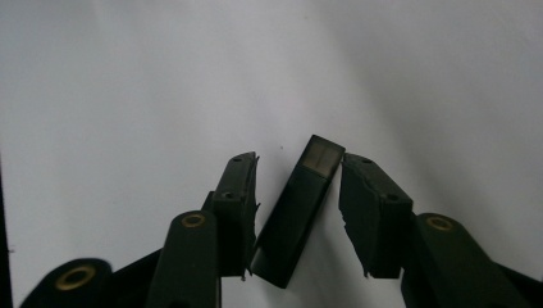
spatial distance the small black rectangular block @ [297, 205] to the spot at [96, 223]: 91 mm
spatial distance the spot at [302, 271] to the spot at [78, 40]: 170 mm
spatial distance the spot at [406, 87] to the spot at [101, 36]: 163 mm
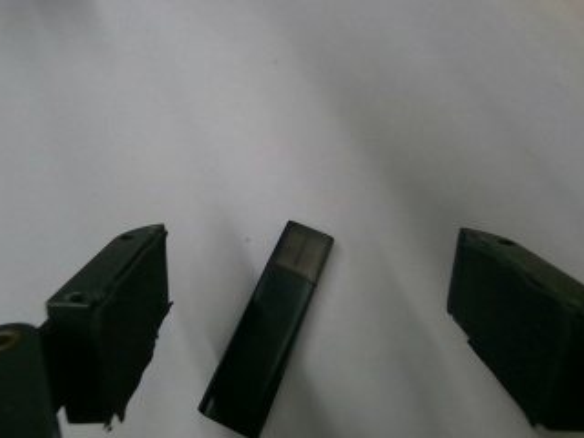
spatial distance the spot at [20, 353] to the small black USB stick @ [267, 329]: 66 mm
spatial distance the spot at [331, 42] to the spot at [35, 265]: 135 mm
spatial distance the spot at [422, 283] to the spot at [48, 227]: 126 mm
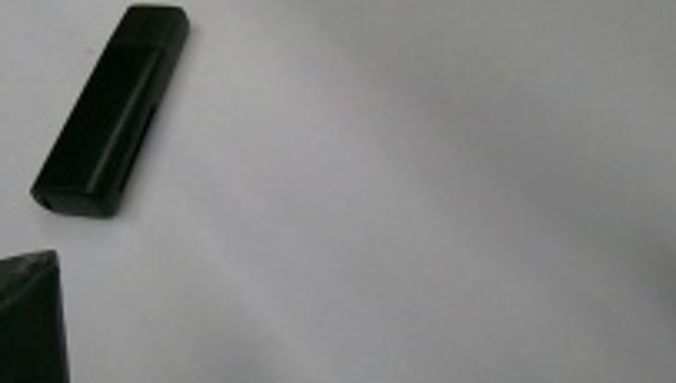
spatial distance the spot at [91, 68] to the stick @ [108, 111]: 28 mm
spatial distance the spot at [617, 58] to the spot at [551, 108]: 22 mm
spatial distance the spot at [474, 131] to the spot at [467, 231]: 26 mm
